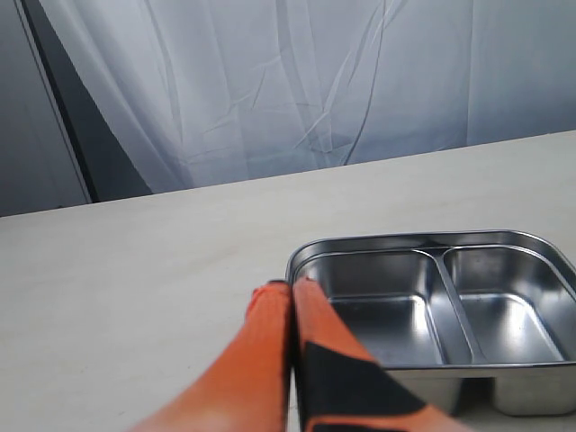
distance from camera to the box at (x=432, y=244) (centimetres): 40.2
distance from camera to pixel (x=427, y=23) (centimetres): 72.6
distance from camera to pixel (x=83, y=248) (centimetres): 57.2
